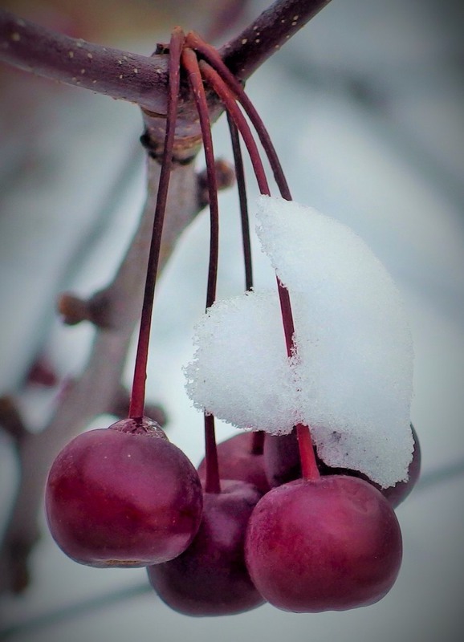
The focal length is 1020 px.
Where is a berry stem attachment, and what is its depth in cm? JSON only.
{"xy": [157, 229], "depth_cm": 7.3}
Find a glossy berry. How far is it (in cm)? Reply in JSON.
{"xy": [124, 496], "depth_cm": 6.6}
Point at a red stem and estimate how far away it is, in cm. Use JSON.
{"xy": [213, 243], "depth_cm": 7.7}
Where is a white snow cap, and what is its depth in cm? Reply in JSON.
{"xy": [327, 347], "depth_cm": 7.2}
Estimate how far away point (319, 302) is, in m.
0.07
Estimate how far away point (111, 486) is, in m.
0.07
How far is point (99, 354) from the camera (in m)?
0.11
